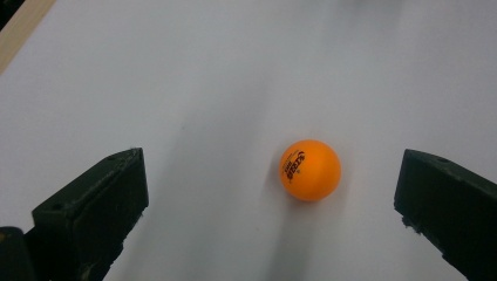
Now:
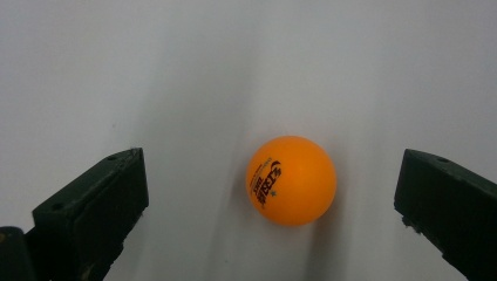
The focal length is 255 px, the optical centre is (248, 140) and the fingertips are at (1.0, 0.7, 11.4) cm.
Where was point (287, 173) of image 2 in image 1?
[309, 159]
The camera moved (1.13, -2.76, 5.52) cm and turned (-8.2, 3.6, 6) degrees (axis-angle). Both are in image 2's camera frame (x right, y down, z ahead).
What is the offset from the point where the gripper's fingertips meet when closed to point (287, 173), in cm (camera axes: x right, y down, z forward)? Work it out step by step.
Match in image 1: (309, 159)
Lens distortion: small
Without the rotation = (309, 159) rotated by (8.2, -3.6, -6) degrees = (292, 117)
Shift in y = 117 − 173 = -56 px
Pixels from centre = 117 − 140 = -23 px
Depth = (focal length × move down − pixels from centre × move ahead) ÷ shift = (255 × (-2.76) − (-23) × 5.52) ÷ (-56) = (-703.8 − (-126.96)) ÷ (-56) = -576.84 ÷ (-56) = 10.3 cm
Right of the camera = (x − centre x) × depth ÷ focal length = (287 − 248) × 10.3 ÷ 255 = 1.6 cm
Down from the camera = (y − centre y) × depth ÷ focal length = (173 − 140) × 10.3 ÷ 255 = 1.3 cm
From the fingertips = (right, down, depth) − fingertips = (1.6, 1.3, 10.3) − (1.0, 0.7, 11.4) = (0.6, 0.6, -1.1) cm
Between the fingers? yes
